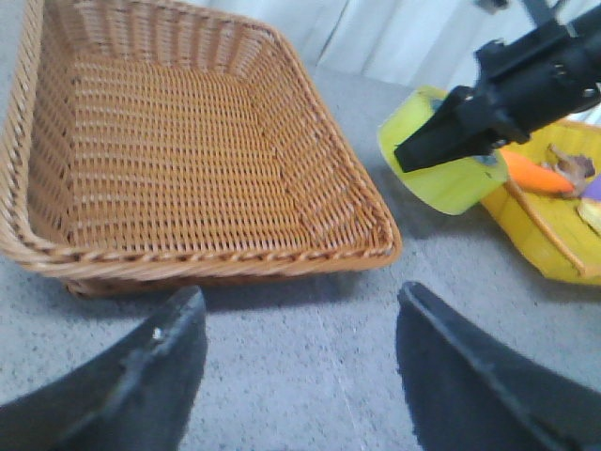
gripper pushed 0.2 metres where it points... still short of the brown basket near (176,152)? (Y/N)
Y
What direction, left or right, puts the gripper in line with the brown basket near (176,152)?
left
